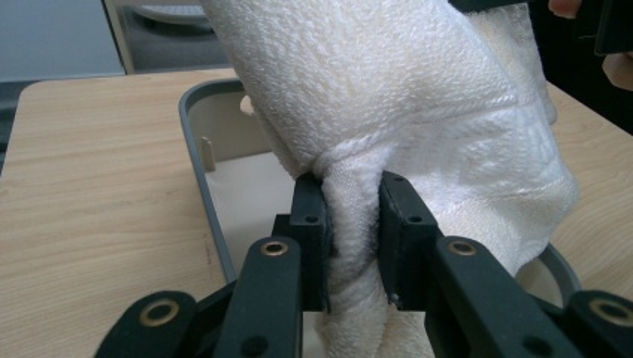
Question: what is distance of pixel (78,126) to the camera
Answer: Roughly 13.3 inches from the viewpoint.

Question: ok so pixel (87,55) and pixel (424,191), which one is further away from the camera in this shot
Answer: Pixel (87,55) is further away.

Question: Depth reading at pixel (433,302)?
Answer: Somewhere near 2.9 inches.

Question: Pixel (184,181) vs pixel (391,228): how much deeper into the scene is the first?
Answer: About 9.0 inches further away.

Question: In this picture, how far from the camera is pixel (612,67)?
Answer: 6.7 inches from the camera.

